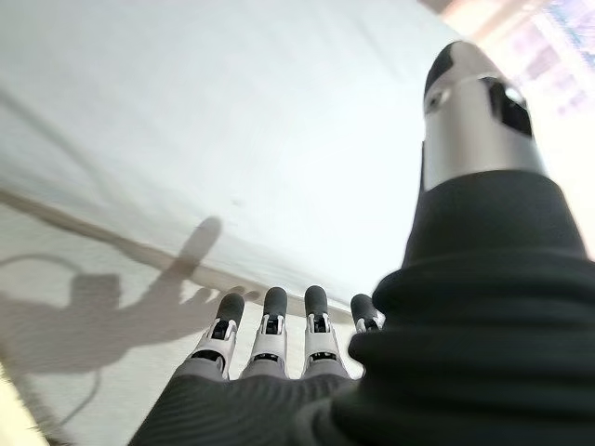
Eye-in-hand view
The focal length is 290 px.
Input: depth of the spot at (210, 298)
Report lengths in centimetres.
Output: 28.5 cm.
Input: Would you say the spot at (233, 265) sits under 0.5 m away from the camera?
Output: Yes.
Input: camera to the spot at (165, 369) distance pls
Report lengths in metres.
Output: 0.271 m.
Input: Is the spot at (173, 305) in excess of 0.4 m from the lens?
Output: No.
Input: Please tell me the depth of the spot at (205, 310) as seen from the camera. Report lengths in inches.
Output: 11.2 in.
